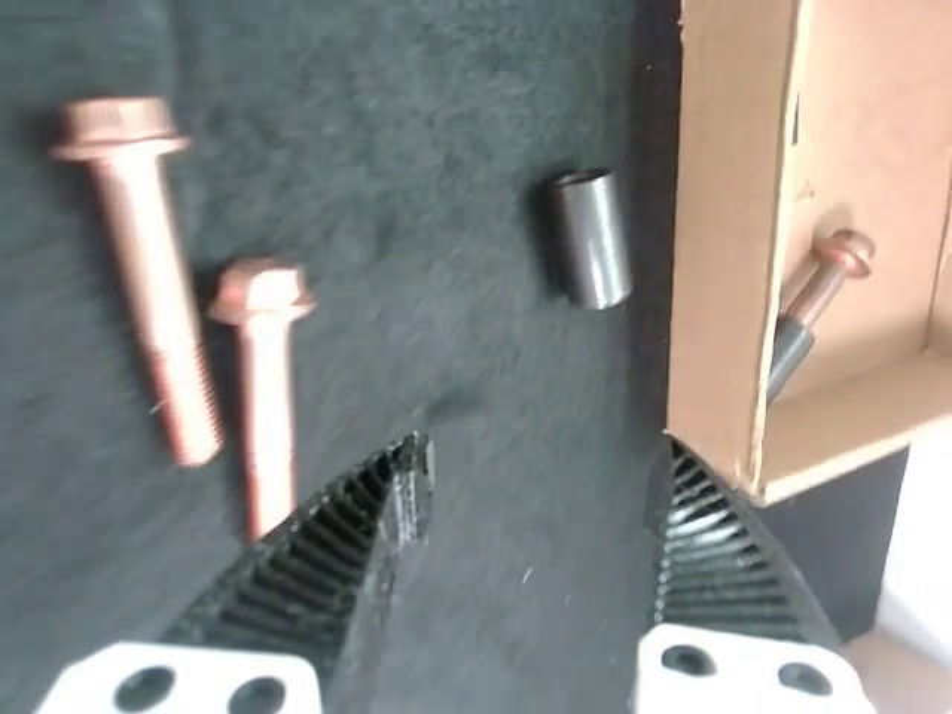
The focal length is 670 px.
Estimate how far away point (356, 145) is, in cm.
18.0
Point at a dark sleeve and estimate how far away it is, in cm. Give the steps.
Pixel: (589, 240)
Endpoints: (560, 246), (623, 235)
Size in pixels = sqrt((623 - 560)^2 + (246 - 235)^2) = 64 px
Actual size: about 2.0 cm
Depth = focal length * actual size / size in pixels = 670 * 2.0 / 64 = 20.9 cm
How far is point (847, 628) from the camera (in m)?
0.357
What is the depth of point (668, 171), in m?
0.237
